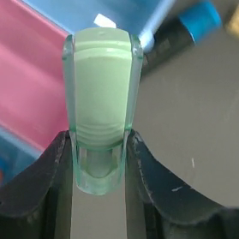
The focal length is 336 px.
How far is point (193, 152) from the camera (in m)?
0.309
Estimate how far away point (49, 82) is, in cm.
28.6
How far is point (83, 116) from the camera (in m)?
0.125
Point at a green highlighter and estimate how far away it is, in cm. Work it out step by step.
Position in the image: (101, 104)
Edges: (68, 111), (134, 111)
Apparent size = 134 - 68 = 66 px
Actual size ≈ 2.5 cm
Depth = focal length * actual size / apparent size = 336 * 2.5 / 66 = 12.7 cm
